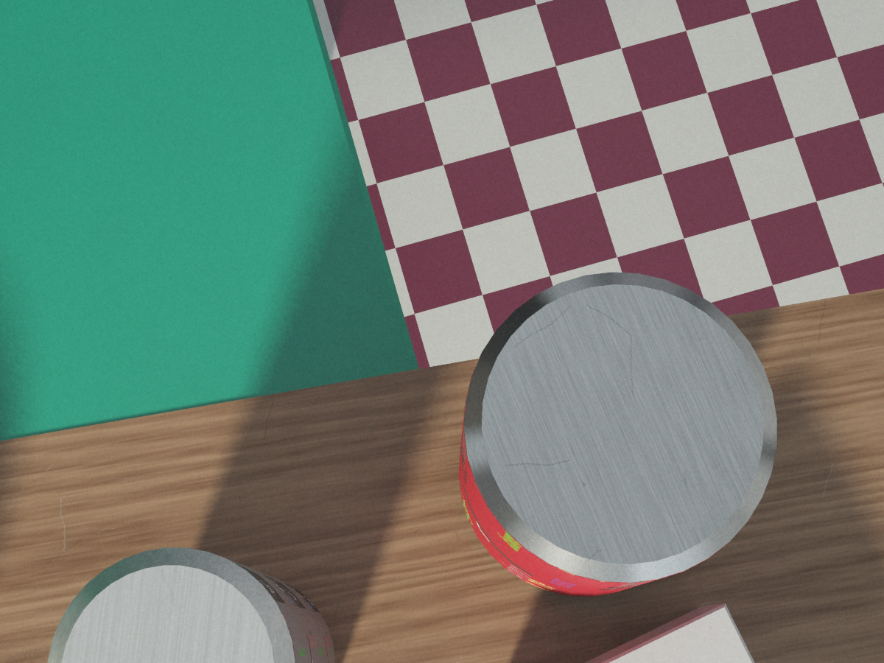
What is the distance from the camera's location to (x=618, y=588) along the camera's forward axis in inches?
15.63

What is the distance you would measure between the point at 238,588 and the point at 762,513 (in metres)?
0.196

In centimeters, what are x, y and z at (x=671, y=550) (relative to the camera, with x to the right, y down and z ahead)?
(5.3, 5.0, 34.8)

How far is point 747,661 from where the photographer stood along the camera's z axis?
41.0 cm

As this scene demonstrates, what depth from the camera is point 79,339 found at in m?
0.471

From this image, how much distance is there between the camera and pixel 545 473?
0.352 m

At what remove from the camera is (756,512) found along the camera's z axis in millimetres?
460

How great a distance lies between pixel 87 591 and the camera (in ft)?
1.066

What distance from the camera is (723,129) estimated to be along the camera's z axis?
4.295ft

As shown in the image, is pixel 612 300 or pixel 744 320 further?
pixel 744 320

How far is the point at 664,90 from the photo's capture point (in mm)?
1316

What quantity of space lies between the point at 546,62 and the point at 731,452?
1.004 metres

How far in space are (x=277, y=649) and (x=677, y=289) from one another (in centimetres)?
12.7

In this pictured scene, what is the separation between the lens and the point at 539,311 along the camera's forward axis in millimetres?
360

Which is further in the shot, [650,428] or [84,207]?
[84,207]

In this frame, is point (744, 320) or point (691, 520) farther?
point (744, 320)

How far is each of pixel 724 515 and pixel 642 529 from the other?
0.064 feet

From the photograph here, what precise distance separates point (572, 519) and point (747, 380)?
5.3cm

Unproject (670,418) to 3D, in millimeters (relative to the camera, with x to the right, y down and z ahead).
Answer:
(53, 20, 354)

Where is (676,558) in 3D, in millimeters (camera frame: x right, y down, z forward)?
(54, 52, 349)

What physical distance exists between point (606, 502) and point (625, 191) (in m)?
0.968
